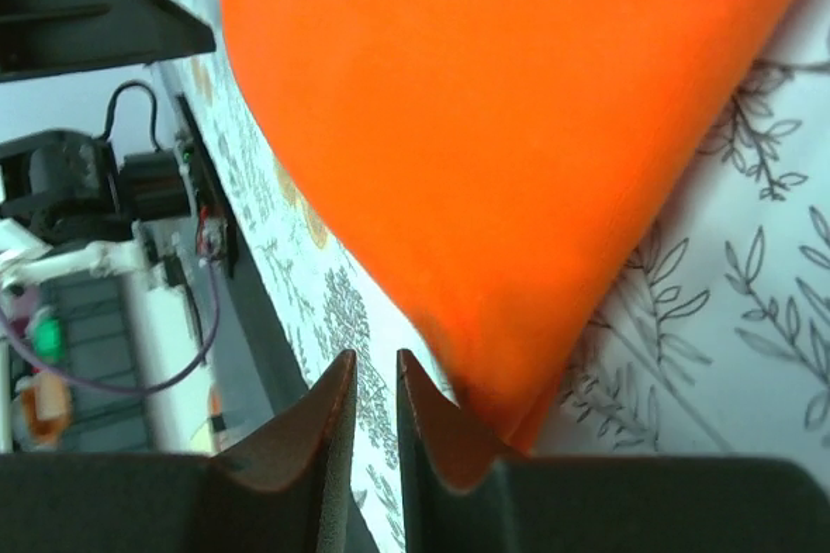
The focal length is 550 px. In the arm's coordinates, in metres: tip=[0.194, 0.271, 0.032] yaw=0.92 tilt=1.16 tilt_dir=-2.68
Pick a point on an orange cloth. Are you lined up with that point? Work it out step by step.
Orange cloth: at (487, 114)
Going straight down, the gripper lands at: (412, 350)
Offset right in the image ≈ 0.025 m
Offset up in the image ≈ 0.067 m
Image right, in the arm's axes = (cos(yaw), sin(yaw)) = (cos(0.92), sin(0.92)) = (0.606, 0.796)
Image up, in the arm's axes = (-sin(yaw), cos(yaw)) = (-0.796, 0.606)
Move = offset right * image right + offset up * image up = 0.025 * (0.606, 0.796) + 0.067 * (-0.796, 0.606) = (-0.038, 0.061) m
Goal = tip + move = (0.194, 0.271) + (-0.038, 0.061) = (0.156, 0.332) m
Distance to move = sqrt((-0.038)^2 + 0.061^2) = 0.072 m
Lined up (within 0.02 m)? 0.072 >= 0.02, so no
